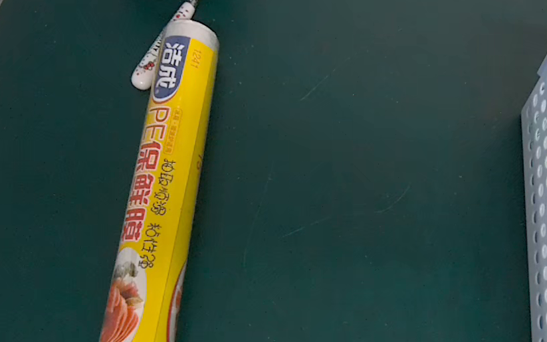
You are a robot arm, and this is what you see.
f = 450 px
The z-distance from the camera to pixel (x=200, y=198) is 35.5 cm.
Comparing pixel (x=417, y=113) and pixel (x=341, y=309), the more distant object is pixel (x=417, y=113).
The 3D distance between pixel (x=341, y=309) and pixel (x=188, y=295) comes to 10.3 cm.
Going straight from pixel (x=199, y=74) to pixel (x=113, y=270) covers 14.0 cm.
The camera's distance to pixel (x=431, y=48) comes out to 38.1 cm.
Looking through the camera, pixel (x=188, y=295) is about 32.7 cm away.
The 3D distance between pixel (x=431, y=48) and pixel (x=417, y=113) comes to 6.5 cm.
